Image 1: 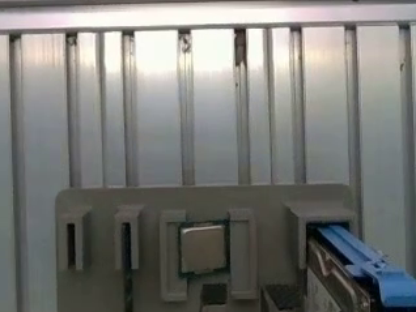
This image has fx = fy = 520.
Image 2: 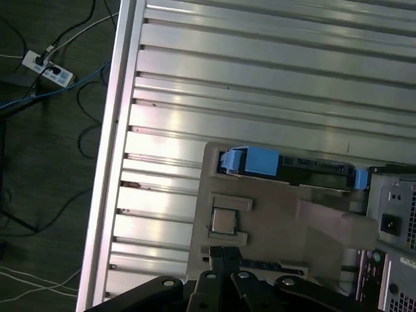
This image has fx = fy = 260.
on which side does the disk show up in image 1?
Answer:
right
